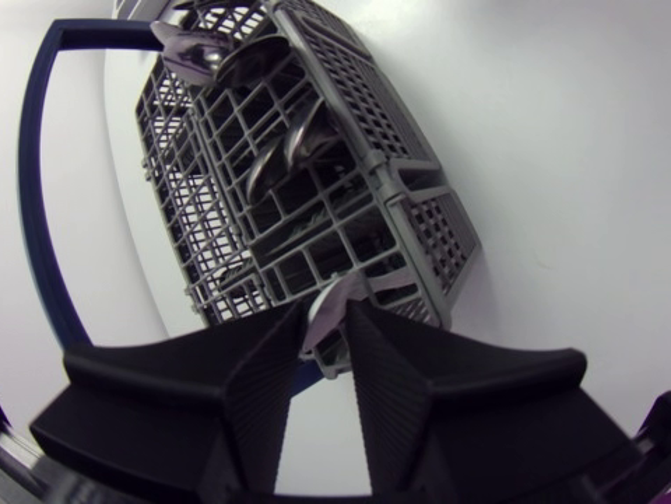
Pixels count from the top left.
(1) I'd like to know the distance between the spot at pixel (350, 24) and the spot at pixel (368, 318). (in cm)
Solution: 23.5
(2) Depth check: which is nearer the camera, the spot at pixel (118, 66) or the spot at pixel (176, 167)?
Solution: spot at pixel (176, 167)
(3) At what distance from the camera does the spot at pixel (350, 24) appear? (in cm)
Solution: 20.9
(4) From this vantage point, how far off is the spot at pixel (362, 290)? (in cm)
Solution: 11.7
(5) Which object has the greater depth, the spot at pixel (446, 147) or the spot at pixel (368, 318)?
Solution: spot at pixel (446, 147)
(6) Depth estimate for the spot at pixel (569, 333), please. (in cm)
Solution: 17.5
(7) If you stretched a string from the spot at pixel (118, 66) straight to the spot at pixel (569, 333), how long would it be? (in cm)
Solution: 82.5
